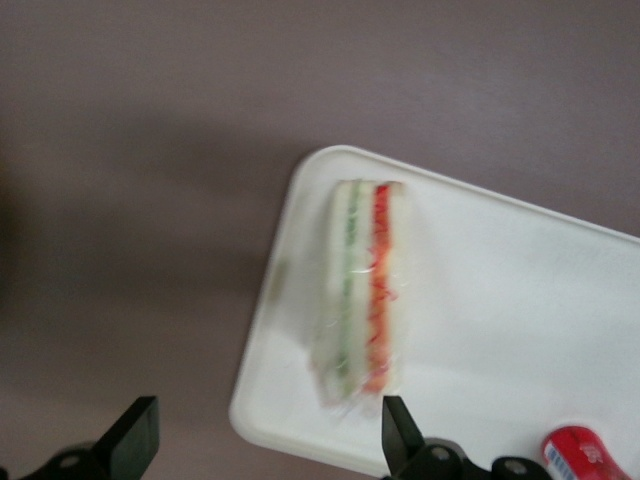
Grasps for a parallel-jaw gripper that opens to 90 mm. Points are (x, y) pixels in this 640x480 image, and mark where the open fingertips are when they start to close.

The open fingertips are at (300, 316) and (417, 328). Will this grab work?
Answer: Yes

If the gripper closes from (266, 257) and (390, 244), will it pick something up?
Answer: No

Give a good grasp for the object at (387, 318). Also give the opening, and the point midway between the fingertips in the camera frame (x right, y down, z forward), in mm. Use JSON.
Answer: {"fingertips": [[305, 297], [414, 307]], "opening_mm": 68, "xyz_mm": [23, 35, 240]}

